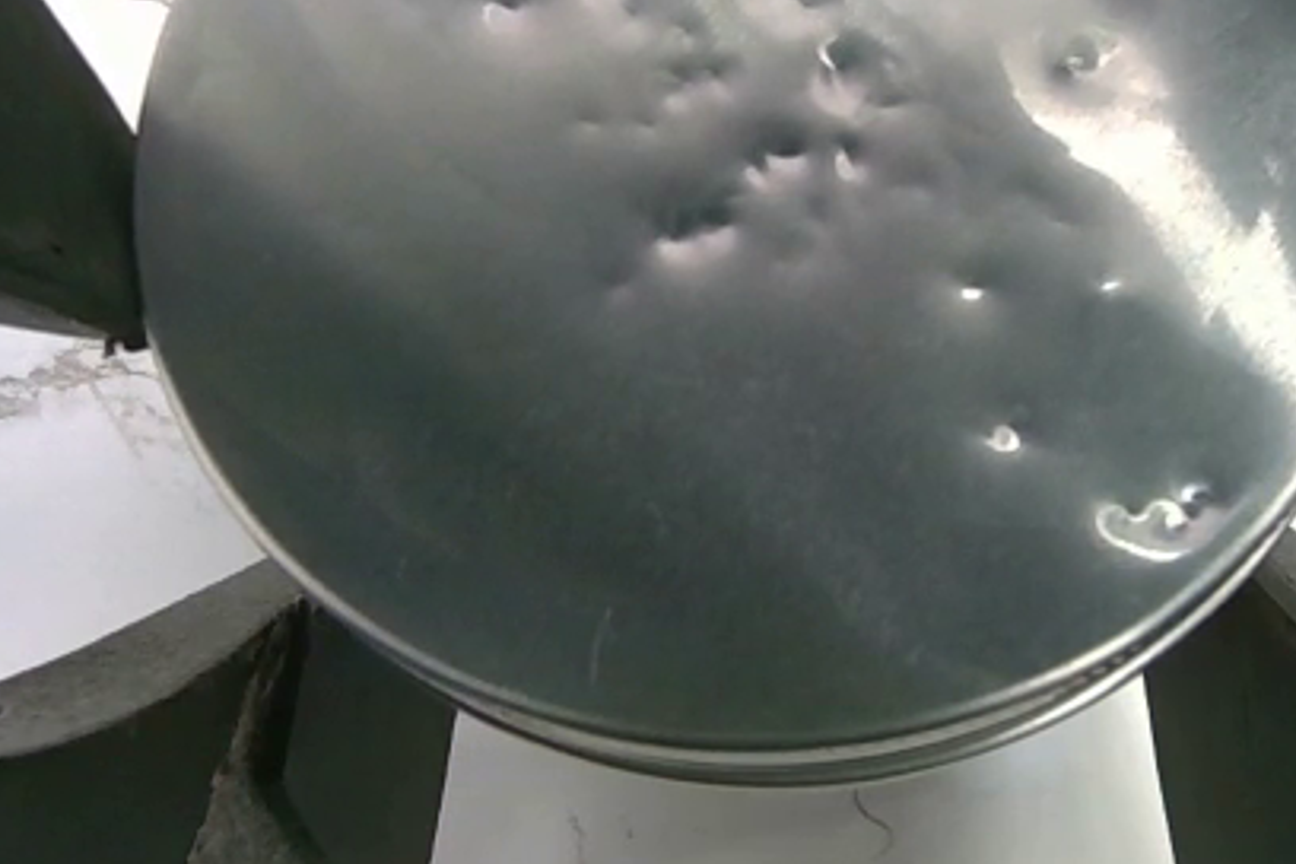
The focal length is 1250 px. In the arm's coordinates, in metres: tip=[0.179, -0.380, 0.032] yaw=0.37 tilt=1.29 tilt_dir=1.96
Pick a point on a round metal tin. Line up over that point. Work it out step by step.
Round metal tin: at (779, 169)
Spot straight below the gripper: (811, 484)
Offset right in the picture ≈ 0.005 m (measured parallel to the ground, though from here the point appears left of the landing spot)
Offset up in the picture ≈ -0.003 m
Picture right, in the arm's axes = (cos(yaw), sin(yaw)) = (cos(0.37), sin(0.37)) = (0.932, 0.362)
Picture up, in the arm's axes = (-sin(yaw), cos(yaw)) = (-0.362, 0.932)
Move = offset right * picture right + offset up * picture up = 0.005 * (0.932, 0.362) + (-0.003) * (-0.362, 0.932) = (0.006, -0.001) m
Goal = tip + move = (0.179, -0.380) + (0.006, -0.001) = (0.185, -0.381) m
Length of the move = sqrt(0.006^2 + (-0.001)^2) = 0.006 m
Lined up before the move (within 0.02 m)? 0.006 < 0.02, so yes
